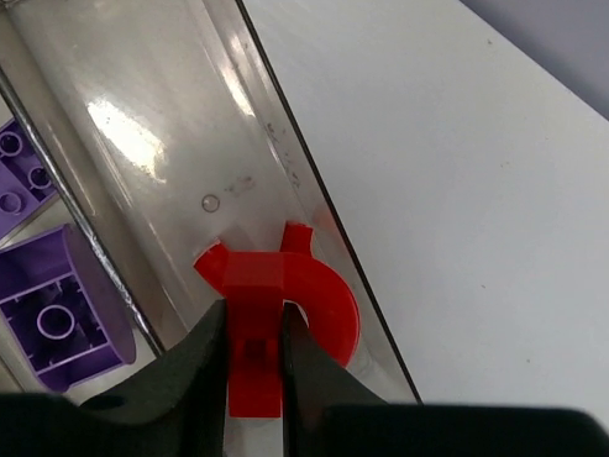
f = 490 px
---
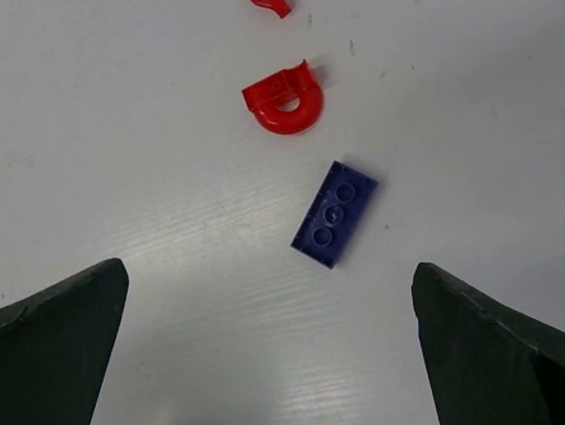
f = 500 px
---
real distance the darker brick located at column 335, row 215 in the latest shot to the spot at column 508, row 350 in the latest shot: 0.248 metres
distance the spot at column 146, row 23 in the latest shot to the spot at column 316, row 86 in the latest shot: 0.149 metres
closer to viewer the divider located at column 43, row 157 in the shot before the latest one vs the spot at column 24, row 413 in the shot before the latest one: The spot at column 24, row 413 in the shot before the latest one
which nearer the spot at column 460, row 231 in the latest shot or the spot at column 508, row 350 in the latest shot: The spot at column 508, row 350 in the latest shot
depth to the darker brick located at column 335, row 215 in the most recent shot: 0.331 metres
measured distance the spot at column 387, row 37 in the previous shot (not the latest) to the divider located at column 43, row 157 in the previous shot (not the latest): 0.154 metres
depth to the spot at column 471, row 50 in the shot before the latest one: 0.231 metres
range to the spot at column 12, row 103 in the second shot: 0.421 metres
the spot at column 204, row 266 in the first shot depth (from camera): 0.201 metres
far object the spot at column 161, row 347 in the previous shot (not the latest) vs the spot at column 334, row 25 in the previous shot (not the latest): The spot at column 334, row 25 in the previous shot (not the latest)
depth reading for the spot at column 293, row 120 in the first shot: 0.203 metres
